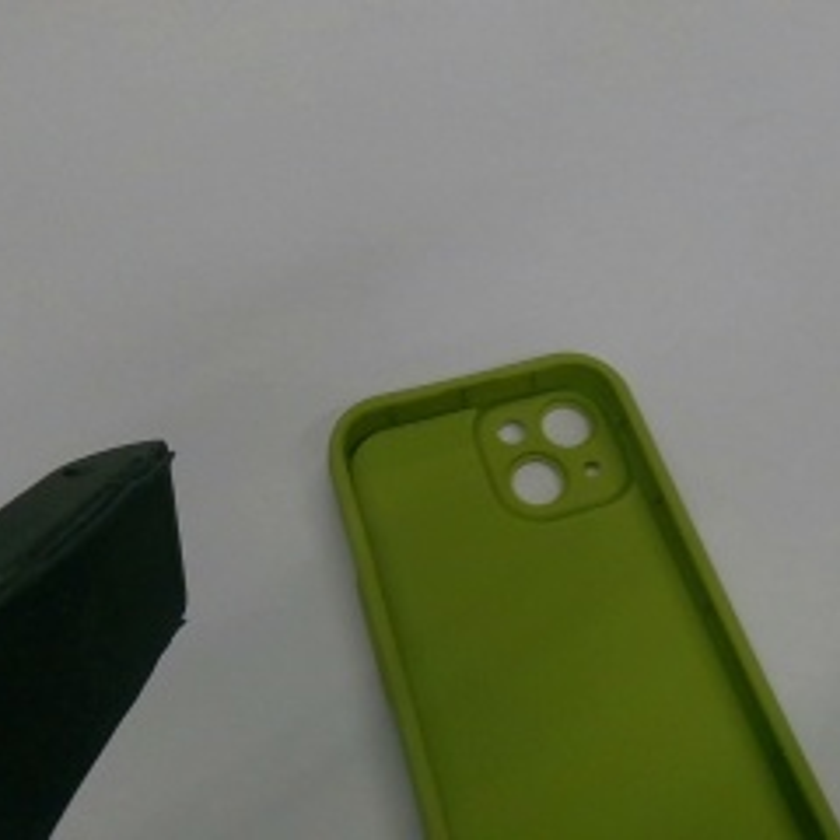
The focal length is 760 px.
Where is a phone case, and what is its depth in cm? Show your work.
Location: (568, 645)
Endpoints: (382, 681), (719, 586)
Apparent size = √((719 - 382)² + (681 - 586)²) = 350 px
Physical size ≈ 7.8 cm
Distance from the camera = focal length × physical size / apparent size = 760 × 7.8 / 350 = 16.9 cm
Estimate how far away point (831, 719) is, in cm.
16.5
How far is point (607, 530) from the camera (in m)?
0.184
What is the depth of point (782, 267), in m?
0.232
